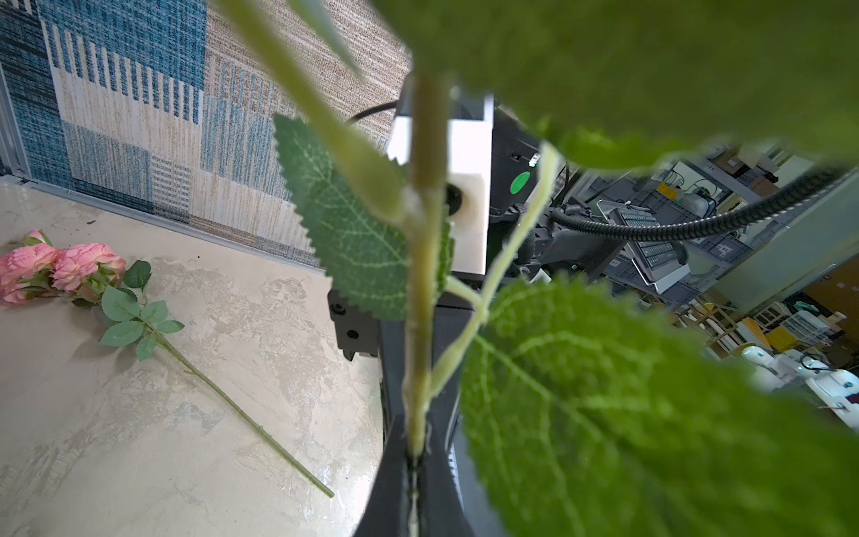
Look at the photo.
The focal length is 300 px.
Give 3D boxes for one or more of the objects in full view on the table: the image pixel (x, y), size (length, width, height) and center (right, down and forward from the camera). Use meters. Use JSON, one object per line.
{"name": "pink artificial flower", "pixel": [73, 264], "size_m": [0.068, 0.039, 0.069], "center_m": [-0.476, 0.008, 0.400]}

